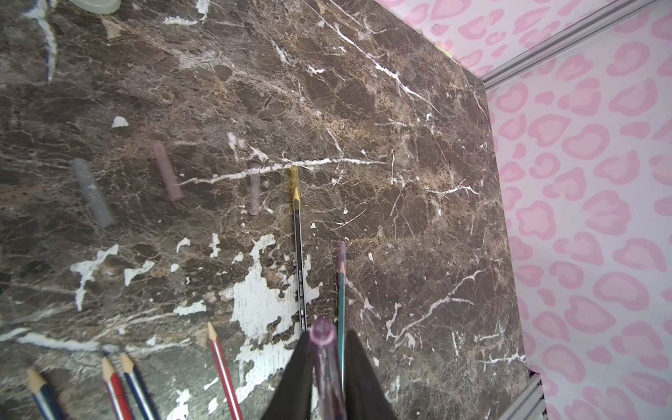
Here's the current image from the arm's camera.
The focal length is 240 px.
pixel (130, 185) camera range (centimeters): 18
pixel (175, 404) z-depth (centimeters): 18
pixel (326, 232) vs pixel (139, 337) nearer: pixel (139, 337)
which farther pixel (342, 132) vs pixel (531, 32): pixel (531, 32)
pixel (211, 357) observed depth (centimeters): 20
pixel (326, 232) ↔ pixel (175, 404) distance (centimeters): 19
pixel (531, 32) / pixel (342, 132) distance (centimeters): 57
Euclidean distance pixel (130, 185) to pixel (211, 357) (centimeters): 15
